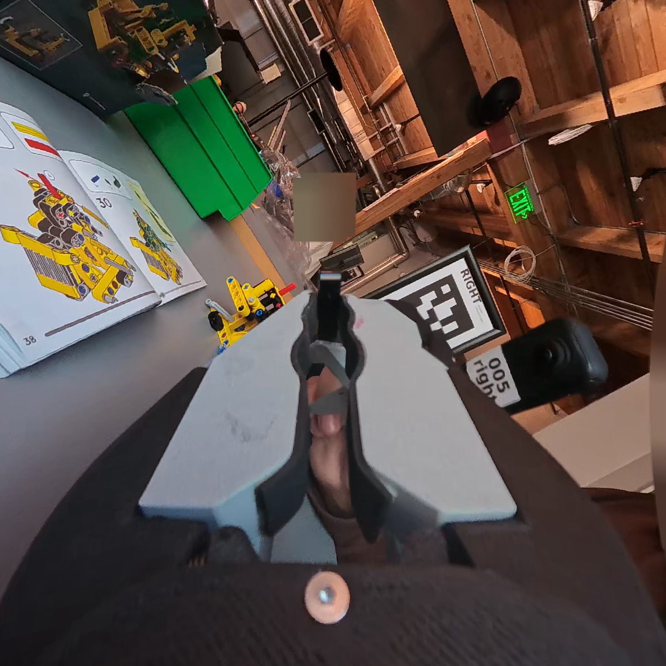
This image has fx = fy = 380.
Q: distance camera the spot at pixel (592,327)
Give it in mm. Spell it out.
A: four thousand one hundred forty-two millimetres
Q: What is the Euclidean distance between the spot at pixel (23,17) and the spot at pixel (119,593)? Give it in mm. Spell it out.
A: two hundred ninety-one millimetres
Q: The spot at pixel (357,471) — depth? Give it in mm. Spell it out.
A: seventy-three millimetres
Q: Quick one: depth of the spot at pixel (459,307)? Give it in mm. Spell it out.
A: nine hundred sixty-one millimetres
Q: Figure out whether the spot at pixel (23,17) or the spot at pixel (119,593) is nearer the camera.
A: the spot at pixel (119,593)
Q: Which is closest to the camera between the spot at pixel (26,137) and the spot at pixel (514,431)?
A: the spot at pixel (514,431)
Q: Estimate the distance that separates the spot at pixel (514,431) and the spot at pixel (26,137). Give it in mm. Spell it out.
A: two hundred fourteen millimetres
